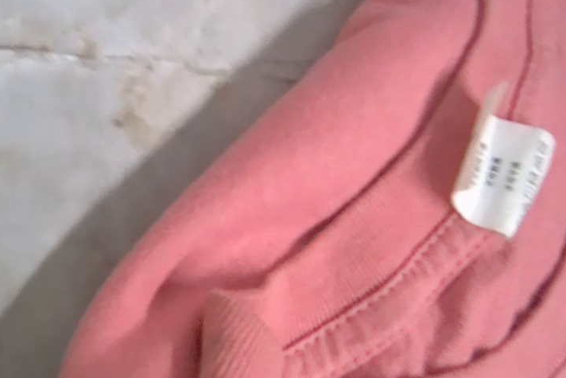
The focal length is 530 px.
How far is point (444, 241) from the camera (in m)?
0.116
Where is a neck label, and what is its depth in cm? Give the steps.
Pixel: (498, 165)
Opposite edges: (468, 146), (546, 175)
Apparent span = √((546 − 468)² + (175 − 146)²) = 83 px
Real span ≈ 1.7 cm
Depth = focal length × real span / apparent span = 530 × 1.7 / 83 = 10.9 cm
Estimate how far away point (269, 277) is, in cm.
10.5
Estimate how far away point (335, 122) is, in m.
0.110
